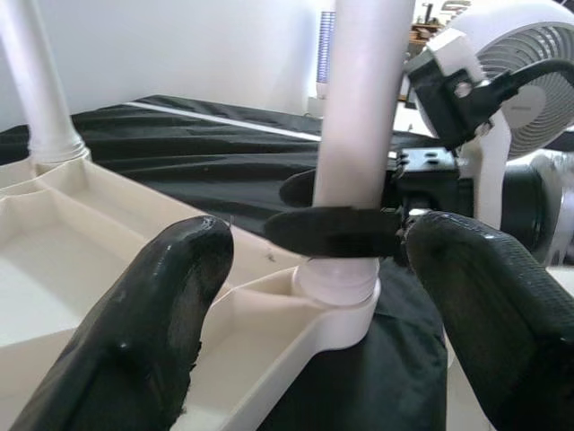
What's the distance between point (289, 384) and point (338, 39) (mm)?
approx. 194 millimeters
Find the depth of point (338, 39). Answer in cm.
approx. 17.1 centimeters
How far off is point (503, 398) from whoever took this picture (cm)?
approx. 6.5 centimeters
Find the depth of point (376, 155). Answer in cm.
approx. 18.1 centimeters
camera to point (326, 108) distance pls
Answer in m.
approx. 0.187 meters
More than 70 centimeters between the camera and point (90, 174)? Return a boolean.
false
